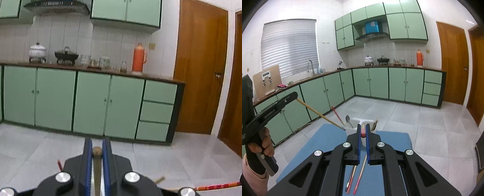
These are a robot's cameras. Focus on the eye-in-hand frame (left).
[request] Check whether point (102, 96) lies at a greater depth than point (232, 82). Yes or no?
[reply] No
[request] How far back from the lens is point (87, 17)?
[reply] About 2.30 m
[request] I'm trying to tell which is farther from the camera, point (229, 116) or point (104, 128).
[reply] Point (229, 116)
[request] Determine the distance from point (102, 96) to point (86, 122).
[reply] About 0.36 m
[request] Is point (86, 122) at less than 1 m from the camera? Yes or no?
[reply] No
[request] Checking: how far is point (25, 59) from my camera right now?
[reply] About 2.35 m
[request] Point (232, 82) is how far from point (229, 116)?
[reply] About 0.54 m
